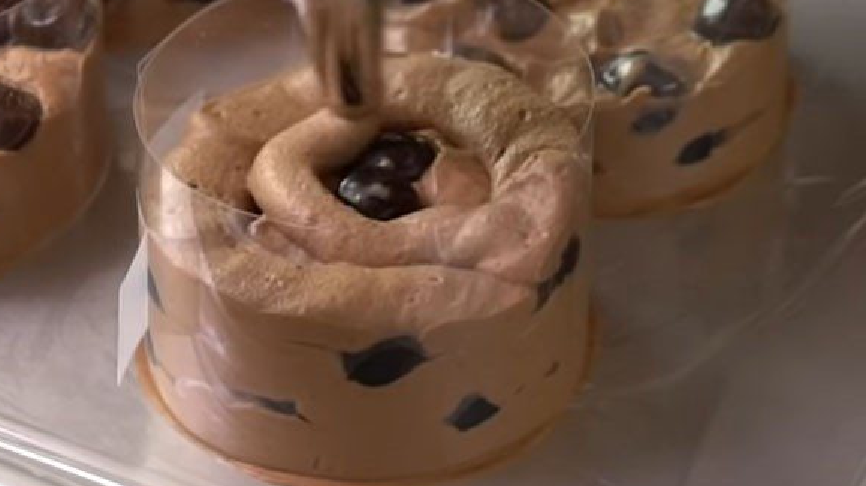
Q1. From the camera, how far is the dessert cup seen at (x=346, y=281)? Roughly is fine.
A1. 61 cm

